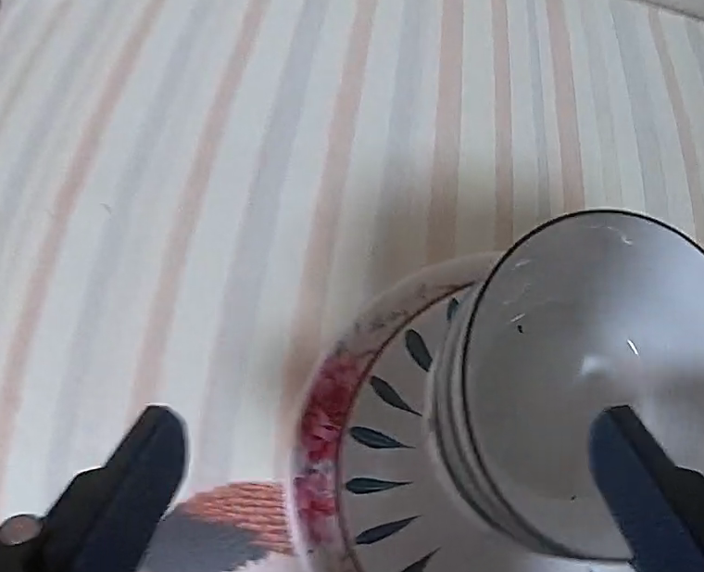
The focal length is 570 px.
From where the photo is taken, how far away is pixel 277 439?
27.7 cm

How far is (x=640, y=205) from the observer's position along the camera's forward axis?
0.333 metres

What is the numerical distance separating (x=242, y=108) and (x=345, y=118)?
0.068m

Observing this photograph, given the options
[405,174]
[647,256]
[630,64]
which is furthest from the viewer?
[630,64]

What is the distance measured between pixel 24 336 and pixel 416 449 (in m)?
0.226

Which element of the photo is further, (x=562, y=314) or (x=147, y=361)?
(x=147, y=361)

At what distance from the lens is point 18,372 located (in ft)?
0.926

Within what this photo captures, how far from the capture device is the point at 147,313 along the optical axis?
0.978 feet

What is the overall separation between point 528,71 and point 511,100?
3.2 centimetres

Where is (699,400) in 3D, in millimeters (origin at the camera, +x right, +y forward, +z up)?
(127, 178, -44)

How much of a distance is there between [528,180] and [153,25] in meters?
0.291

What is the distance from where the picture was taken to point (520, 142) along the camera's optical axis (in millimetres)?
345

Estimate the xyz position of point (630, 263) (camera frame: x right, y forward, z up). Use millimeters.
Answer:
(100, 188, 7)

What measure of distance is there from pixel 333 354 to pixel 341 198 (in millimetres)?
109

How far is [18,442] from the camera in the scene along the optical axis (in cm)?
26.8

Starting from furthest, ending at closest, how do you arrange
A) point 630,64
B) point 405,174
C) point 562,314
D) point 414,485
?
point 630,64 → point 405,174 → point 414,485 → point 562,314

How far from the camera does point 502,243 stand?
0.321 m

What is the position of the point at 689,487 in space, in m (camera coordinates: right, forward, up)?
(0.055, 0.078, -0.034)

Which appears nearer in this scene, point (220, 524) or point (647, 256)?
point (647, 256)

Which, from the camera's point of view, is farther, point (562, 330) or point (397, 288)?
point (397, 288)

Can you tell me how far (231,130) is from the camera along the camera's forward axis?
0.342 m

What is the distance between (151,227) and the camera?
0.316 metres

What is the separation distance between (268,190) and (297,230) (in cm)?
3.2
